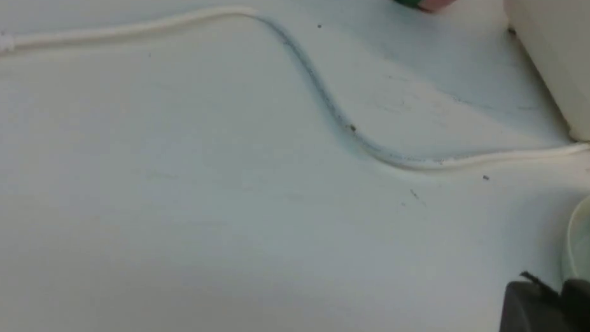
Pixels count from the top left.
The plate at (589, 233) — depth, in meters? 0.338m
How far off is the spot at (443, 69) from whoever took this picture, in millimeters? 446mm
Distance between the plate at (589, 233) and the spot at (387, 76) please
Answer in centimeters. 17.0cm
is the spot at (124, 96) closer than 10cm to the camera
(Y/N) N
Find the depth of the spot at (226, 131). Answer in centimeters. 31.7cm
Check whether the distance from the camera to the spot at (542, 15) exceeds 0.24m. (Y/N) Y
